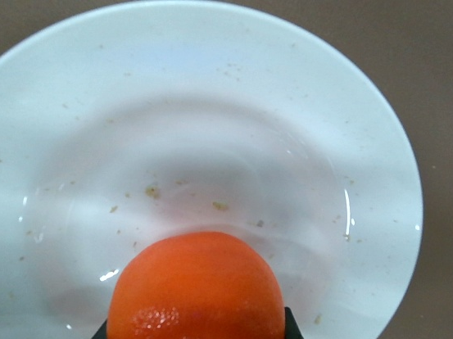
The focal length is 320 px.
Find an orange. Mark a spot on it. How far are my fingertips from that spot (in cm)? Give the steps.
Where the fingertips would meet: at (202, 320), depth ≈ 16.4 cm
Orange: at (197, 321), depth ≈ 10.6 cm
Ahead = object depth - fingertip depth = 10.6 - 16.4 = -5.8 cm
Right of the fingertips ≈ 0.2 cm
Down from the fingertips ≈ -2.2 cm
Straight-line distance = √(ahead² + right² + down²) = √((-5.8)² + 0.2² + (-2.2)²) = 6.2 cm
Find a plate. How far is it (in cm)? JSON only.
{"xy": [140, 123], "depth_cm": 13.8}
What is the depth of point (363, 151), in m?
0.143
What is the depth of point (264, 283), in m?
0.123
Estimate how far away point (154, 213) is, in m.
0.160
